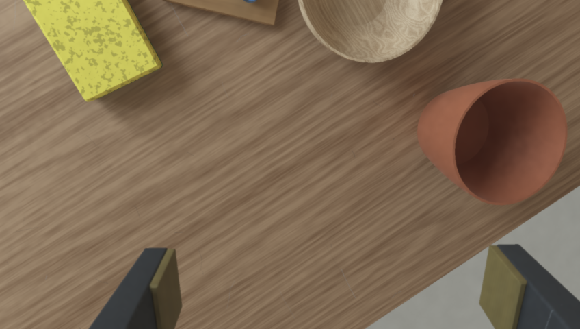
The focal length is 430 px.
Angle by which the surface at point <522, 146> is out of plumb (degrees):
9
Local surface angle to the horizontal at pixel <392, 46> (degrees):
61
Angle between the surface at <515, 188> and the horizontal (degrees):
85
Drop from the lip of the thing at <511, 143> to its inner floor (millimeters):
74
